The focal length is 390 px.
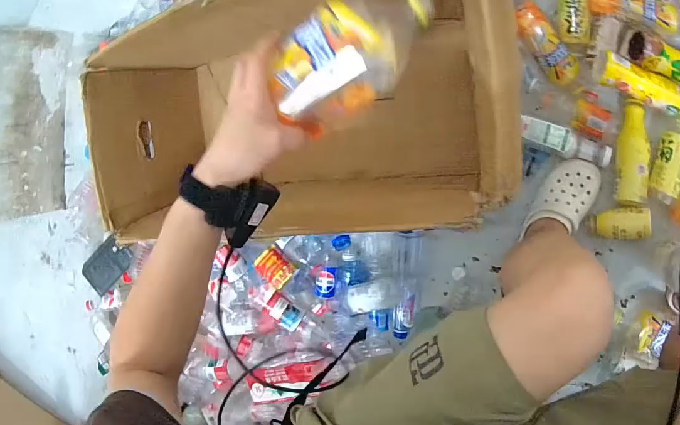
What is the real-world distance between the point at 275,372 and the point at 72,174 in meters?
0.915

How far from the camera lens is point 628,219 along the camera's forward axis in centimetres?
52.8

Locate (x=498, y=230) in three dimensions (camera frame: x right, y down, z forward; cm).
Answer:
(31.6, 3.1, 72.7)

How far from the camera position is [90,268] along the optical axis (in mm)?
973

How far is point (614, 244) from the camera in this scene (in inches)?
22.83

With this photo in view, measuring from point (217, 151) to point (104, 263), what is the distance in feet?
2.961

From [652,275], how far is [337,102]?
2.181ft

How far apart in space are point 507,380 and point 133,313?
0.328m

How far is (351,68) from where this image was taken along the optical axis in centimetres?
32.6

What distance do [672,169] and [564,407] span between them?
0.447 metres

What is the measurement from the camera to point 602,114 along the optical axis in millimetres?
544

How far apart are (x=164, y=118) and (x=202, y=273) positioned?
1.677 feet

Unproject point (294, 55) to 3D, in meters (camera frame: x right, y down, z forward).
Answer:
(-0.046, -0.152, 0.351)

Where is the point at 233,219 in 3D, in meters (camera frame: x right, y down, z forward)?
(-0.100, 0.005, 0.356)

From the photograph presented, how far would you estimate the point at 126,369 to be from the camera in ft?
0.903

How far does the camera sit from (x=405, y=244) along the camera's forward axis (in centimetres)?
79.5

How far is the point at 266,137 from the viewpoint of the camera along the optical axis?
0.330m

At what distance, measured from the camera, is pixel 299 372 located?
892 mm
